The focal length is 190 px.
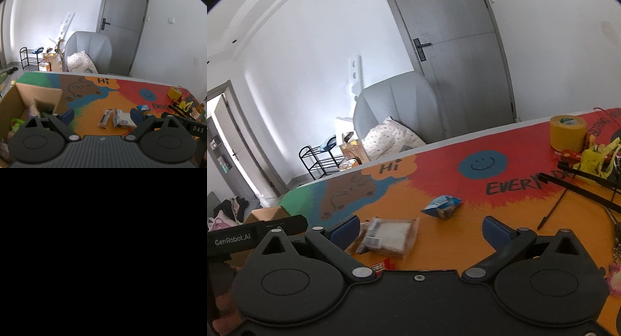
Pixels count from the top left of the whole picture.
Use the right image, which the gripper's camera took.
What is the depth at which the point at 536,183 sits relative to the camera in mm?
268

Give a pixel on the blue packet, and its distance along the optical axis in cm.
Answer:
[442, 204], 25.6 cm

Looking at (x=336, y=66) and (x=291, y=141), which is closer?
(x=336, y=66)

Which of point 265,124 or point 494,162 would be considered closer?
point 494,162

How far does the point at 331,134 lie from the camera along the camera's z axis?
7.034ft

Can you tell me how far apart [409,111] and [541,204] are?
0.879m

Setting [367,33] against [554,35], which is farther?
[367,33]

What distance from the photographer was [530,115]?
4.617ft

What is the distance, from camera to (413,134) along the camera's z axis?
3.249 feet

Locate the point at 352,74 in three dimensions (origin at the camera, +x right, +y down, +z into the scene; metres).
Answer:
(-0.675, -0.961, 1.686)

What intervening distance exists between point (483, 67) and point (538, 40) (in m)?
0.844

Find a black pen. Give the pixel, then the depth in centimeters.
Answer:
[553,209], 21.6 centimeters

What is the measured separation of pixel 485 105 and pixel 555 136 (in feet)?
5.528

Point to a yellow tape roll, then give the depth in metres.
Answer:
(568,133), 0.268 metres

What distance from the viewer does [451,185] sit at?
1.115ft

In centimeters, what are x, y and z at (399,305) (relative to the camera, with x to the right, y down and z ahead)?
(-0.6, 3.7, 4.2)

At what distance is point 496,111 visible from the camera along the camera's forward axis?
1833 millimetres

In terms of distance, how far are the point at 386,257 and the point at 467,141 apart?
0.319 metres

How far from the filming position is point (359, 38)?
4.941ft

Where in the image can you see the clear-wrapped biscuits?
(388, 237)

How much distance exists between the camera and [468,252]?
222 mm
